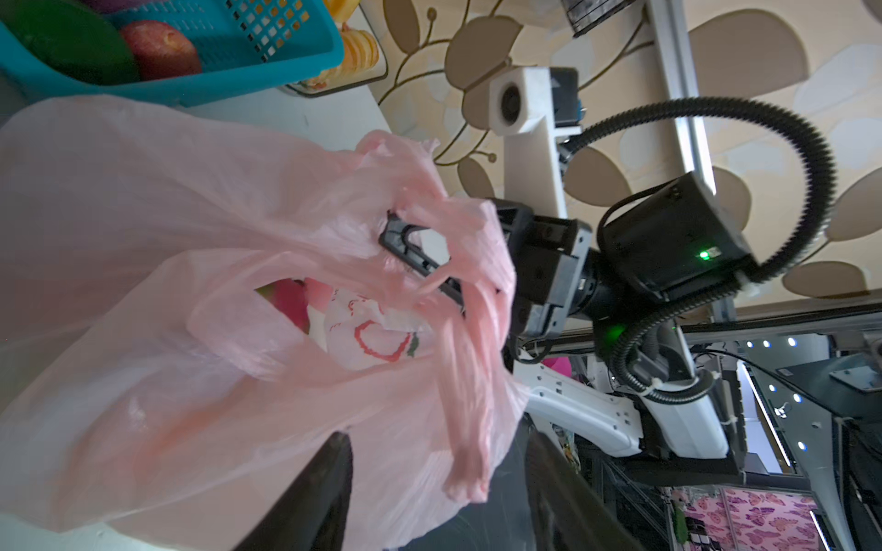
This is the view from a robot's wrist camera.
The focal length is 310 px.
How far left or right should I steer the arm to line up with the teal basket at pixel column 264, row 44? Answer in a sentence. -> Lining my fingers up with the teal basket takes a sideways move of 0.191m left.
Estimate the distance from the camera to the teal basket. Answer in a sentence. -> From the viewpoint of this photo, the teal basket is 0.343m away.
